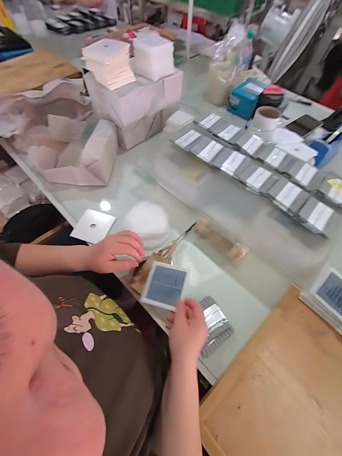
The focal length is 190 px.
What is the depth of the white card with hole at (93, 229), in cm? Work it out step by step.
Edge pixels: (105, 213), (88, 244)
Actual span ~ 10.5 cm
Span in the image = sqrt((105 - 88)**2 + (244 - 213)**2) = 35 px
Depth = focal length * actual span / span in the image = 190 * 10.5 / 35 = 57.0 cm
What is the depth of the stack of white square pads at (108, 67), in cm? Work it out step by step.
Edge pixels: (82, 59), (129, 59)
Actual span ~ 14.8 cm
Span in the image = 129 - 82 = 47 px
Depth = focal length * actual span / span in the image = 190 * 14.8 / 47 = 59.8 cm
